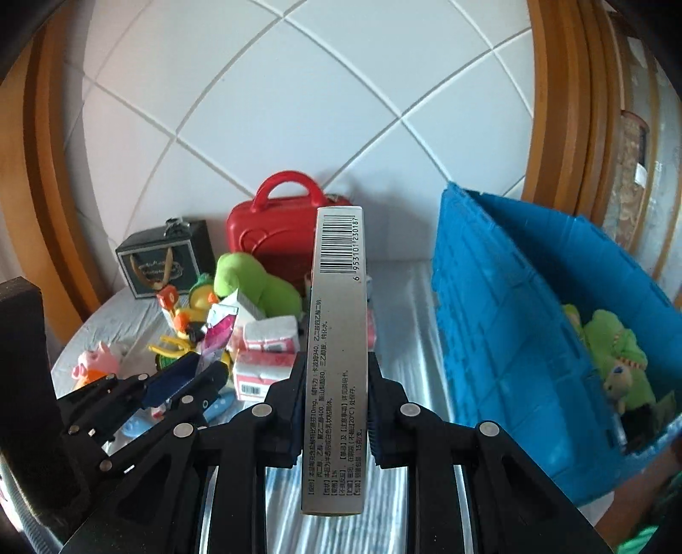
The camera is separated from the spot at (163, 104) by 44.8 cm.
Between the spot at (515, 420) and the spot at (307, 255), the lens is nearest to the spot at (515, 420).
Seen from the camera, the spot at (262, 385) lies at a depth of 37.0 cm.
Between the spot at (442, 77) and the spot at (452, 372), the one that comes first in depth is the spot at (452, 372).
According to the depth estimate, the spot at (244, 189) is 63.8 cm from the camera.
